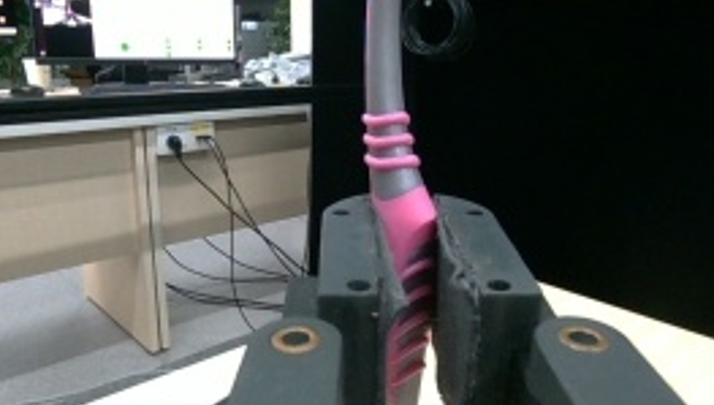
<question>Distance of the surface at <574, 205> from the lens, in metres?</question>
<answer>About 1.291 m.</answer>
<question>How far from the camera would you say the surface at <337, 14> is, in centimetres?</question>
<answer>Approximately 144.7 cm.</answer>
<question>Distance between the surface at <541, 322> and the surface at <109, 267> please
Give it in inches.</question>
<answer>~83.3 in</answer>
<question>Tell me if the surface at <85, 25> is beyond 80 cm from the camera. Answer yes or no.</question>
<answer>yes</answer>
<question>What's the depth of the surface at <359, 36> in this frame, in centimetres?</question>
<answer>Its depth is about 149.2 cm.</answer>
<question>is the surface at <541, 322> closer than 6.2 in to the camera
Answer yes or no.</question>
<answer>yes</answer>
